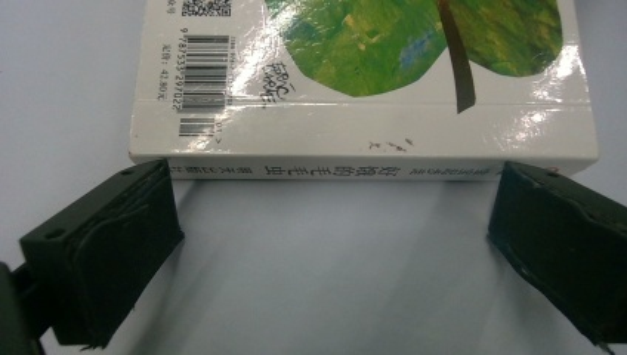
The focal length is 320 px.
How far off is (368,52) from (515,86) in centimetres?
4.1

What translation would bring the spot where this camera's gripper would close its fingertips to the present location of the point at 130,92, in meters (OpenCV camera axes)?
(-0.075, -0.033, 0.003)

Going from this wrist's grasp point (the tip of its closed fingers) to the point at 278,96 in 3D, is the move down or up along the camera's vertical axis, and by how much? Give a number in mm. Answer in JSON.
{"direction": "up", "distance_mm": 23}

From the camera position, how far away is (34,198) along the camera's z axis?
99 mm

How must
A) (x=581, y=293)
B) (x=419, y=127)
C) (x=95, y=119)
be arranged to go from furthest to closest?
1. (x=95, y=119)
2. (x=419, y=127)
3. (x=581, y=293)

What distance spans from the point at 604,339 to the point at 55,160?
0.148 m

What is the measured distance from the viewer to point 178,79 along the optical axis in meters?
0.085

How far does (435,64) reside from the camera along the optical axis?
0.287 feet

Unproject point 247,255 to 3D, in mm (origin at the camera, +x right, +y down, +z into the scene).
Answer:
(-19, 22, 93)

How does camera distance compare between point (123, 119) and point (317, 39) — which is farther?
point (123, 119)

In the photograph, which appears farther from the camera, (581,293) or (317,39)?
(317,39)

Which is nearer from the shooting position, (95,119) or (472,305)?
(472,305)

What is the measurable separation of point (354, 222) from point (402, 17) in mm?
61

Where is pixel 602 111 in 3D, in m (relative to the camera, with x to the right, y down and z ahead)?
(0.103, -0.024, 0.114)

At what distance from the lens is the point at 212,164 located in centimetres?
8.4

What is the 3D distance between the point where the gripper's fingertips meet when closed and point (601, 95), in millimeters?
101

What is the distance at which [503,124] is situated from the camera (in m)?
0.084

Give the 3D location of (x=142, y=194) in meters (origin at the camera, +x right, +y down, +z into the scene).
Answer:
(-0.038, 0.004, 0.070)

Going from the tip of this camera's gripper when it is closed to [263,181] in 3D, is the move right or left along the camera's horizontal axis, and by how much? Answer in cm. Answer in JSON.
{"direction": "left", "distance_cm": 2.6}

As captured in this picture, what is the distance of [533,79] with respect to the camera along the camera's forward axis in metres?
0.087

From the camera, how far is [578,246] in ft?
0.199

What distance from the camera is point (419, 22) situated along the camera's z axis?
0.090 meters

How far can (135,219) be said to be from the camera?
0.067 meters

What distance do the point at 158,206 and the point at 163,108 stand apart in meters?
0.026

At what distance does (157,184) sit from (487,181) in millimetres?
96

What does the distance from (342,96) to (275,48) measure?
23 millimetres

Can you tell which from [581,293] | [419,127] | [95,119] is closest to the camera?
[581,293]
